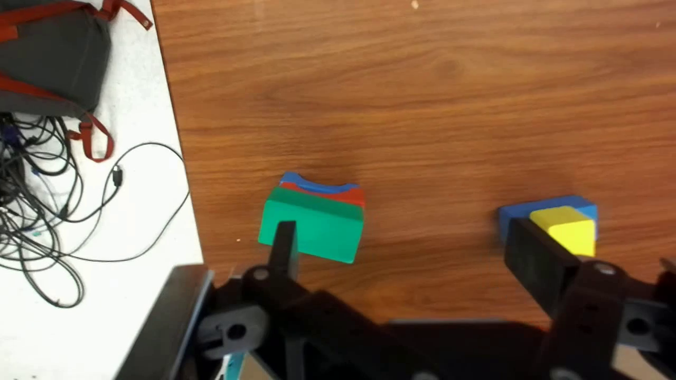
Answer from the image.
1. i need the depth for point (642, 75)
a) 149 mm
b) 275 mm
b) 275 mm
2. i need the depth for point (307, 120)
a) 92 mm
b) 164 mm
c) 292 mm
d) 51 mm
c) 292 mm
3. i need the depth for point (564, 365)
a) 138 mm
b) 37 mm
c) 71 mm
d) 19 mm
c) 71 mm
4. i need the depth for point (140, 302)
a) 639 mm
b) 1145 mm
b) 1145 mm
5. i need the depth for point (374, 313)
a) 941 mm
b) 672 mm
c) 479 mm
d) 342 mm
d) 342 mm
